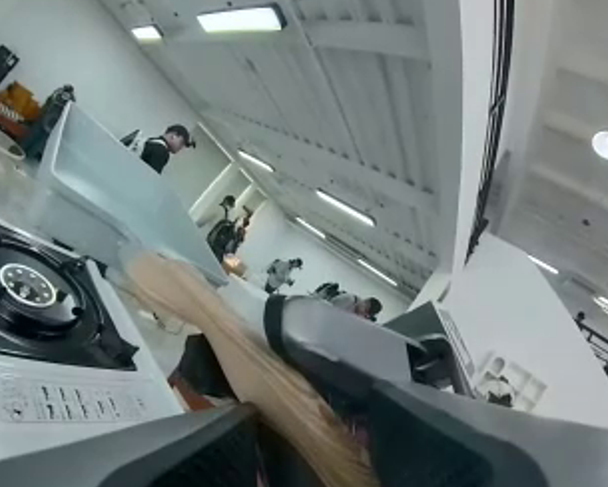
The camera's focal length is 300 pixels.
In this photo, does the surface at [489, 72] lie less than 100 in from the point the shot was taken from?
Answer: Yes.
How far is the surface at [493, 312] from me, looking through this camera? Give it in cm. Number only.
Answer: 455.6
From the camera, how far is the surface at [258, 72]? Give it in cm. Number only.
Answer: 347.9
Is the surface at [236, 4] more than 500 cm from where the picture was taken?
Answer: No.
